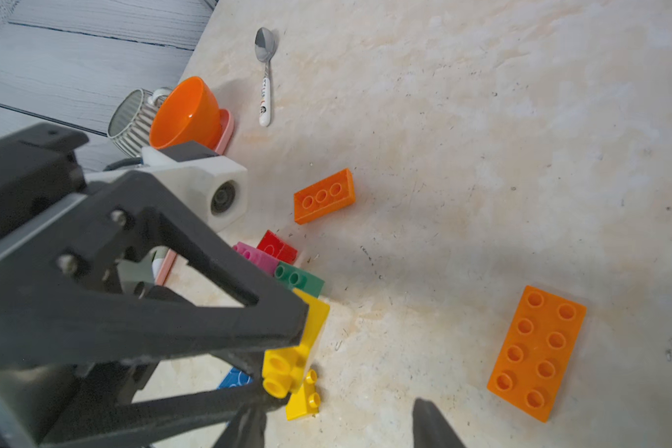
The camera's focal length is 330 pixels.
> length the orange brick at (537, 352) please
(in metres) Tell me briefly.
Probably 0.062 meters.
